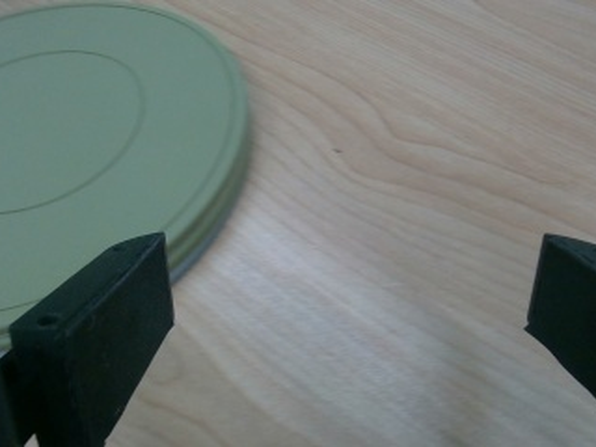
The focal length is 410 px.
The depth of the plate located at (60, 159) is 14.8 centimetres.
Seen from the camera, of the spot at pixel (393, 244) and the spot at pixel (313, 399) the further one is the spot at pixel (393, 244).
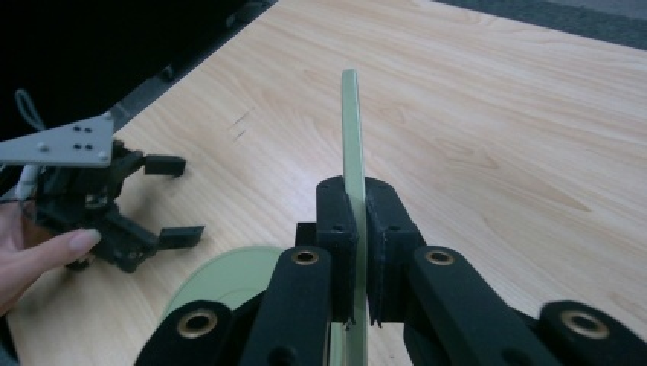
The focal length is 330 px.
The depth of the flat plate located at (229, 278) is 28.4 centimetres.
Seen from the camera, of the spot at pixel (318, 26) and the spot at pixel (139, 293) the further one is the spot at pixel (318, 26).
